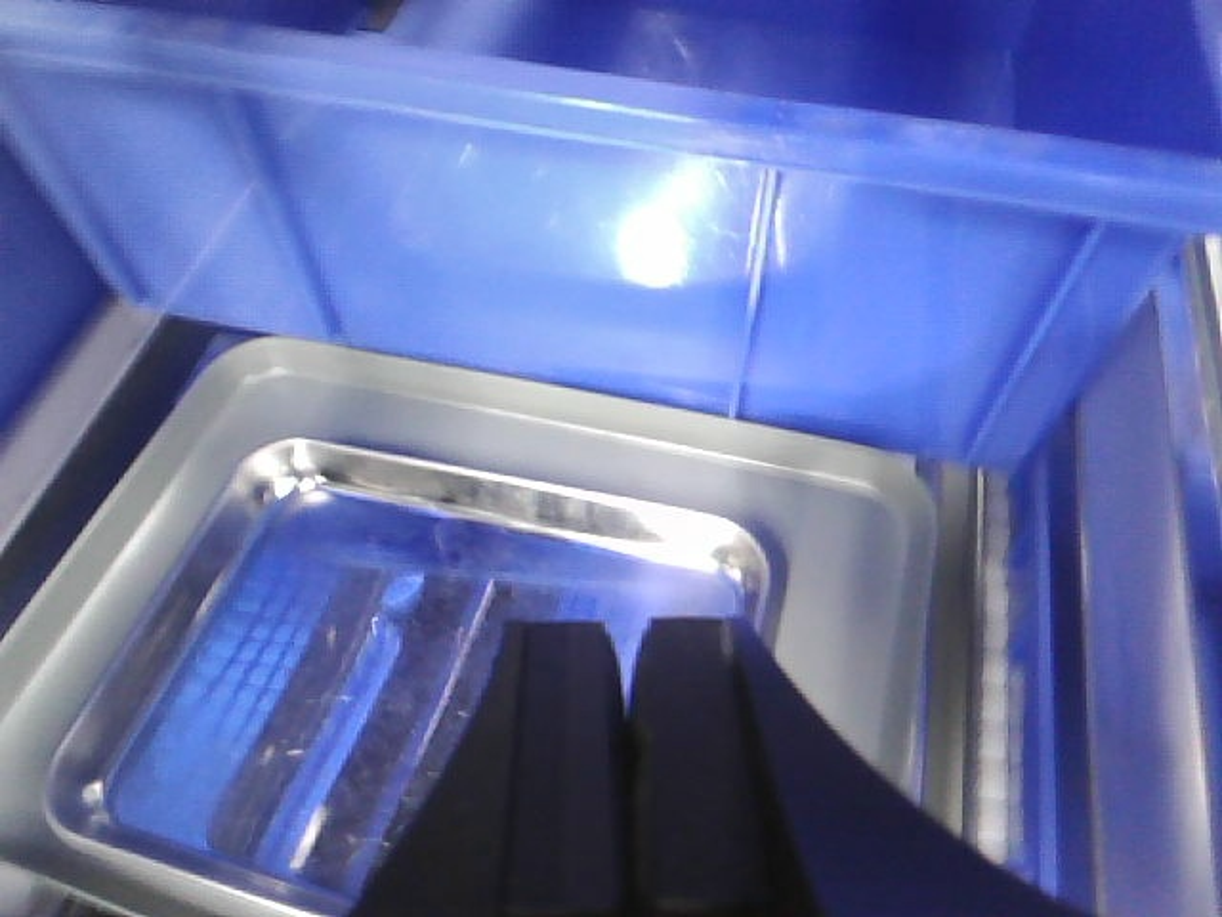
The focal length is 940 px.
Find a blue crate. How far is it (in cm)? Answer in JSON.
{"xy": [867, 220], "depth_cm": 30.2}
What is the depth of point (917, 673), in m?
0.36
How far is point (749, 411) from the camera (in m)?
0.40
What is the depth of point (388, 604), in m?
0.38
